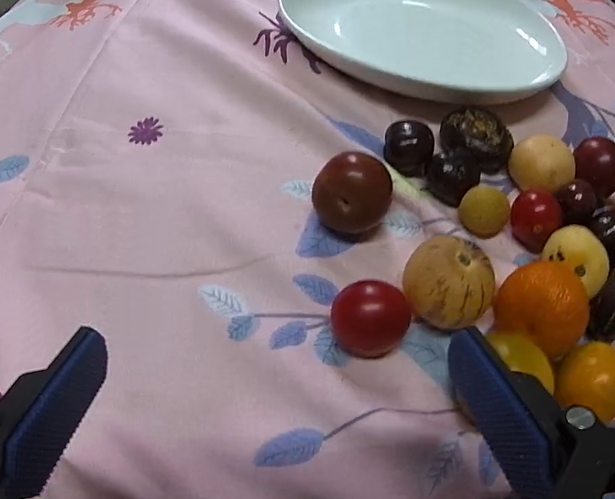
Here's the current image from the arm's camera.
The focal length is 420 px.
**In three-dimensional space, how far apart are pixel [242, 195] and pixel [92, 436]?
A: 147mm
B: 283mm**
A

**Seen from the camera, which is farther off, pixel [122, 220] or pixel [57, 89]?
A: pixel [57, 89]
B: pixel [122, 220]**
A

**in the picture how much farther away pixel [242, 195] is than pixel [92, 436]
A: 83mm
B: 56mm**
A

